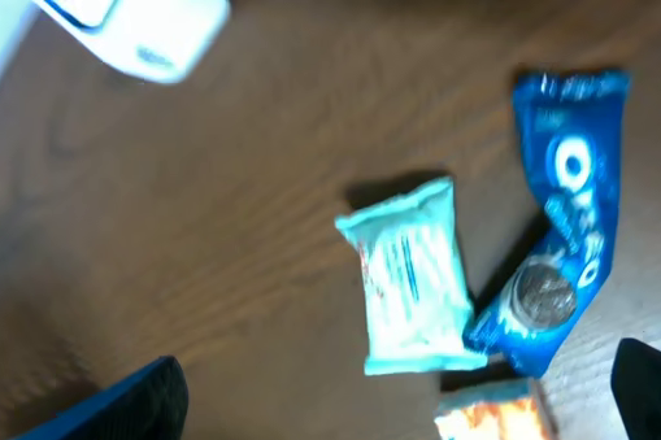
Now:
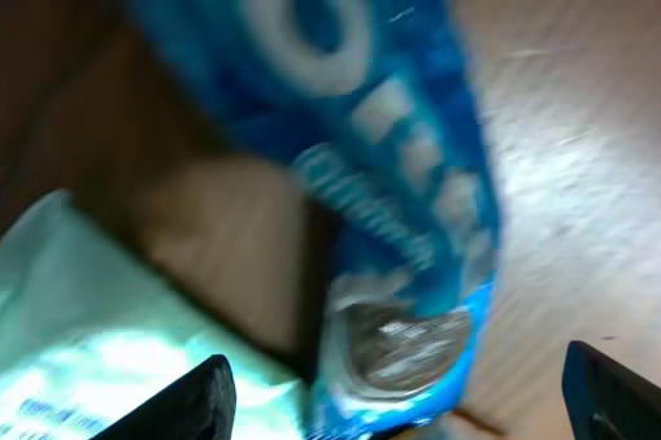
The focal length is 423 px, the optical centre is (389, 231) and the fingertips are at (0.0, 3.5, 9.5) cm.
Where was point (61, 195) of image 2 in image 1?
[451, 178]
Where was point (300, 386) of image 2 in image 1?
[472, 311]
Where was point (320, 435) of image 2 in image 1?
[476, 332]
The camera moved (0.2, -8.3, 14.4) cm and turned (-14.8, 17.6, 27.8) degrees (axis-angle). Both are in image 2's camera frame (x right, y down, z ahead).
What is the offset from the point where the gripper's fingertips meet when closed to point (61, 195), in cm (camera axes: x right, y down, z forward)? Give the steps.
Same point in image 1: (451, 178)
Lens distortion: small
Corrected for the turn = (451, 178) rotated by (14.8, -17.6, -27.8) degrees = (261, 70)
Disparity in x = 261 - 61 = 200 px
Pixels from centre = 261 - 389 = -128 px
Depth = (focal length · move right - pixels from centre · move ahead) / disparity = (423 · 0.2 - (-128) · 14.4) / 200 = (84.6 - (-1843.2)) / 200 = 1927.8 / 200 = 9.6 cm
Right of the camera = (x - centre x) · depth / focal length = (61 - 389) · 9.6 / 423 = -7.4 cm
Down from the camera = (y - centre y) · depth / focal length = (195 - 231) · 9.6 / 423 = -0.8 cm
From the fingertips = (right, down, depth) - fingertips = (-7.4, -0.8, 9.6) - (0.0, 3.5, 9.5) = (-7.4, -4.3, 0.1) cm
Would closing now pinch that exact spot? no
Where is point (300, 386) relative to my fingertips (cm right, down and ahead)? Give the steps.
Same point in image 1: (472, 311)
Lens distortion: small
Corrected for the turn = (472, 311) rotated by (14.8, -17.6, -27.8) degrees = (346, 188)
Disparity in y = 188 - 386 = -198 px
Pixels from centre = 188 - 231 = -43 px
Depth = (focal length · move down - pixels from centre · move ahead) / disparity = (423 · (-8.3) - (-43) · 14.4) / (-198) = (-3510.9 - (-619.2)) / (-198) = -2891.7 / (-198) = 14.6 cm
Right of the camera = (x - centre x) · depth / focal length = (300 - 389) · 14.6 / 423 = -3.1 cm
Down from the camera = (y - centre y) · depth / focal length = (386 - 231) · 14.6 / 423 = 5.3 cm
From the fingertips = (right, down, depth) - fingertips = (-3.1, 5.3, 14.6) - (0.0, 3.5, 9.5) = (-3.1, 1.8, 5.1) cm
Would closing now pinch that exact spot? no
